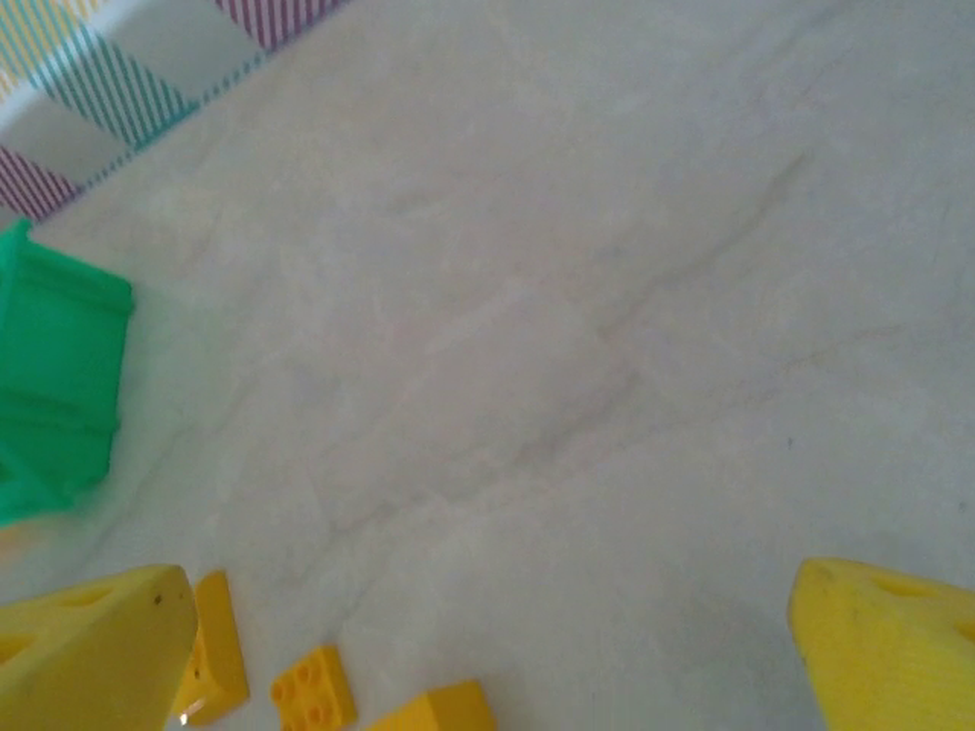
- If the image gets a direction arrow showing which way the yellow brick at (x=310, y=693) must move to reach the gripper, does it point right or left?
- Right.
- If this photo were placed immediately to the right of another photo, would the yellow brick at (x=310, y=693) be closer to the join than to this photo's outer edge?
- Yes.
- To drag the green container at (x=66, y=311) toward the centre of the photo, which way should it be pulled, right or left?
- Right.
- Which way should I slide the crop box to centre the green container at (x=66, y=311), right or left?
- Left.
